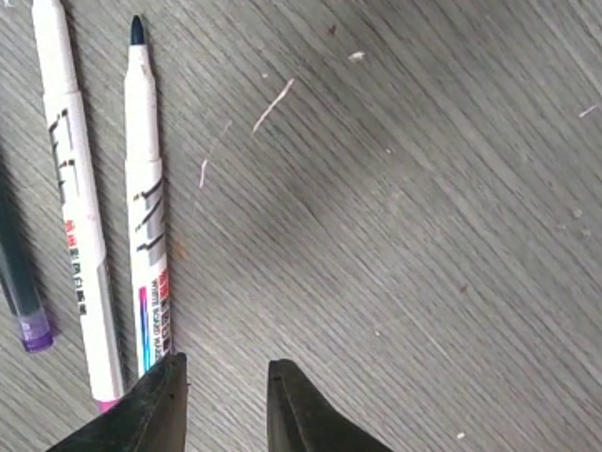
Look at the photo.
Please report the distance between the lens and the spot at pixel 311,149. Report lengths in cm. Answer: Close to 18.4 cm.
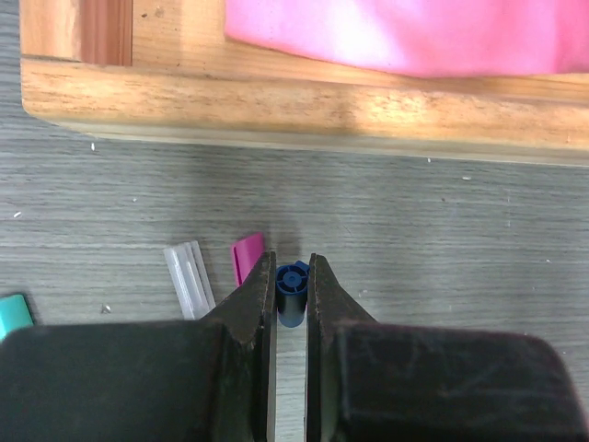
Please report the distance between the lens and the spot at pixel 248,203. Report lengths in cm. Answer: Close to 16.4 cm.
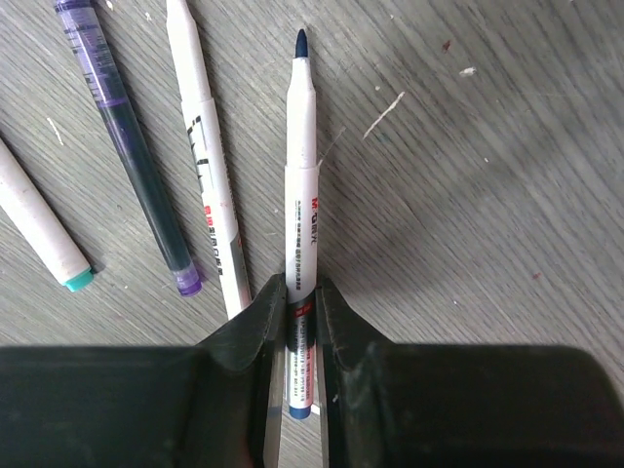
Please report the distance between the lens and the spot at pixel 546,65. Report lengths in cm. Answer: Close to 9.9 cm.
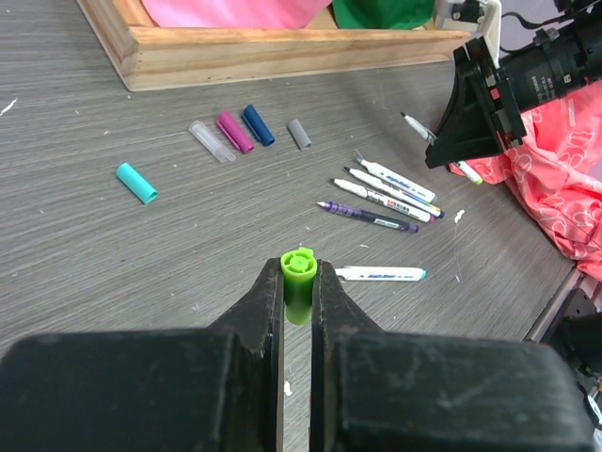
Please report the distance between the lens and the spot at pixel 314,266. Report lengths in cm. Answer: Close to 12.6 cm.
